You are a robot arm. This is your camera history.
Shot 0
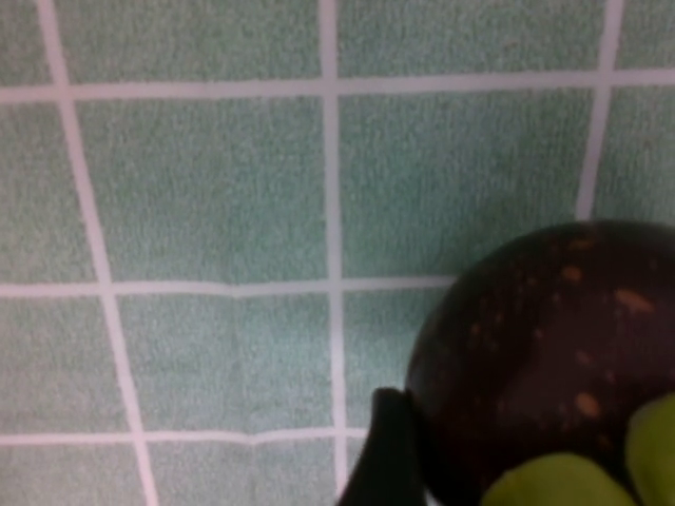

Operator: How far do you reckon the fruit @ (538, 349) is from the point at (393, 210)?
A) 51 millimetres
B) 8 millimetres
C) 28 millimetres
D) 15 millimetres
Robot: A
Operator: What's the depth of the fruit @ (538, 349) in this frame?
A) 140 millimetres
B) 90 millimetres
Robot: B
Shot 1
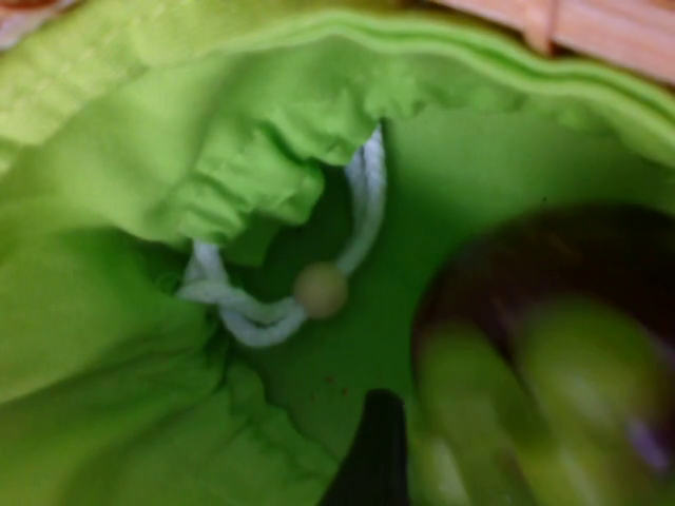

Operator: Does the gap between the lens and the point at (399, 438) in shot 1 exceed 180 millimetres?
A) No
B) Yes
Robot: A
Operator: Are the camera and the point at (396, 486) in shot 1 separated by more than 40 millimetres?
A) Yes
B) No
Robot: A
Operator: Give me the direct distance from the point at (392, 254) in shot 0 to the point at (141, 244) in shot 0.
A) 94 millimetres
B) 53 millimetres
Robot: B
